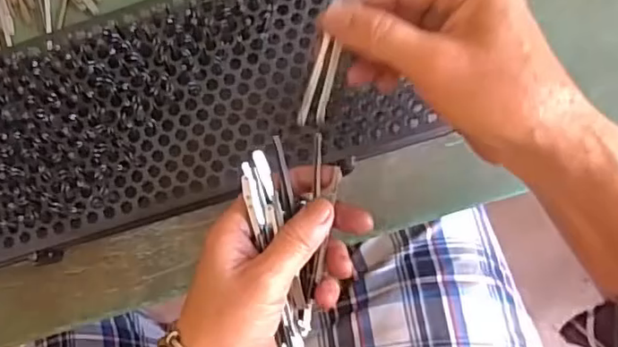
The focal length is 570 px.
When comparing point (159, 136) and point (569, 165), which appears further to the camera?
point (159, 136)

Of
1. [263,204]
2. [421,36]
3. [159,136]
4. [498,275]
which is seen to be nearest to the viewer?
[421,36]

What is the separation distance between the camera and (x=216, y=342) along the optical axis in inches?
11.36

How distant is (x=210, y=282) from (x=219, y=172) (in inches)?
3.43

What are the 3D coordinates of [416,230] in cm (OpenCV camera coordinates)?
(8.2, 4.6, 50.2)

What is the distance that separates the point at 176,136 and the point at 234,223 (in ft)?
0.264

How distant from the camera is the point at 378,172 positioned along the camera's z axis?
0.446 m

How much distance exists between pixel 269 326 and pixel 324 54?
0.145 m

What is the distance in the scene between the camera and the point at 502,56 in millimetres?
276

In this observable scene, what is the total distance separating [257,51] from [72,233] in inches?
6.69

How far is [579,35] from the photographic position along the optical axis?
0.476 meters

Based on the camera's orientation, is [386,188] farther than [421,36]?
Yes

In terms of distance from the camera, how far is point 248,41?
1.233 feet

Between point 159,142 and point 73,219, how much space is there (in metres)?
0.076

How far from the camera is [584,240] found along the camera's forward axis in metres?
0.316

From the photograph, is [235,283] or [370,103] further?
[370,103]

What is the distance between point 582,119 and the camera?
11.16 inches

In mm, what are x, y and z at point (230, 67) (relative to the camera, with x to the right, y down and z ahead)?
(-52, -70, 374)

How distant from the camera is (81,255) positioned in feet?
1.377

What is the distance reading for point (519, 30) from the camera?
282mm

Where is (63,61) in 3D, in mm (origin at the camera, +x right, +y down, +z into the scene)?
(-160, -74, 351)

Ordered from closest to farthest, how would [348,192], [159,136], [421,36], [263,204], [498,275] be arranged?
1. [421,36]
2. [263,204]
3. [159,136]
4. [348,192]
5. [498,275]
